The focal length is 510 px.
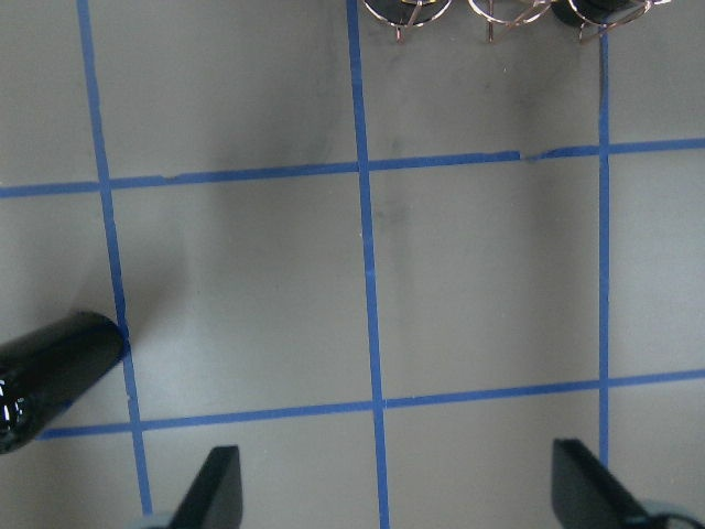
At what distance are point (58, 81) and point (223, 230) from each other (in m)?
0.20

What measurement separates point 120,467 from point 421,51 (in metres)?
0.51

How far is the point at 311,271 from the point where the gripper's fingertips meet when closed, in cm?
35.3

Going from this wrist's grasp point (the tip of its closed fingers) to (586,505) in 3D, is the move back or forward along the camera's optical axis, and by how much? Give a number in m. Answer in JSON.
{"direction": "back", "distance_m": 0.037}

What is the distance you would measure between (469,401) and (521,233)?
18.2 centimetres

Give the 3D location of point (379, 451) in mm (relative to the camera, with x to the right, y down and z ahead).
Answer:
(26, 195, 535)

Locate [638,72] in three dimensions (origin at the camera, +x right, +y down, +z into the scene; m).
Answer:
(0.275, -0.187, 0.495)

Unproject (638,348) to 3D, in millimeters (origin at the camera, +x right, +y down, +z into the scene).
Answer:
(297, 88, 535)

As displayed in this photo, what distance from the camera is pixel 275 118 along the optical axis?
48.3 centimetres

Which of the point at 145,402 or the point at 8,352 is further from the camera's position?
the point at 145,402

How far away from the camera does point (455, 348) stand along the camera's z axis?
525 millimetres

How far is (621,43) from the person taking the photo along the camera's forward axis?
19.32 inches

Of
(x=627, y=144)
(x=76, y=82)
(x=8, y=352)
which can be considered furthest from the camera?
(x=627, y=144)

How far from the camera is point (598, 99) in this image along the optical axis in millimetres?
497

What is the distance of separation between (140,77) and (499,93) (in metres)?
0.34

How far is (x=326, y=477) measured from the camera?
0.54 meters

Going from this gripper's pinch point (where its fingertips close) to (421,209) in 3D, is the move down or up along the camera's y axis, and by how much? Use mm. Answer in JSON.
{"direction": "up", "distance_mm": 111}

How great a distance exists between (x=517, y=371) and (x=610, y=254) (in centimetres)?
15.3

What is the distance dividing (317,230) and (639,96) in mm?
341

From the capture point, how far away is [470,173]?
1.643 feet

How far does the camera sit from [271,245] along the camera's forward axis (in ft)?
1.64

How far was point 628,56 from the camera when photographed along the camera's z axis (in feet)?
1.62

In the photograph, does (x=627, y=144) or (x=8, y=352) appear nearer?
(x=8, y=352)

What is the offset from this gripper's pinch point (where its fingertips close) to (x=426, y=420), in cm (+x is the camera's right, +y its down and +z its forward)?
(6.3, 10.5, 37.3)

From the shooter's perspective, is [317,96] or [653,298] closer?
[317,96]

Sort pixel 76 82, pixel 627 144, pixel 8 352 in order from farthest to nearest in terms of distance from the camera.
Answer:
1. pixel 627 144
2. pixel 76 82
3. pixel 8 352

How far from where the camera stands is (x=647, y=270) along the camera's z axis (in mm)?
524
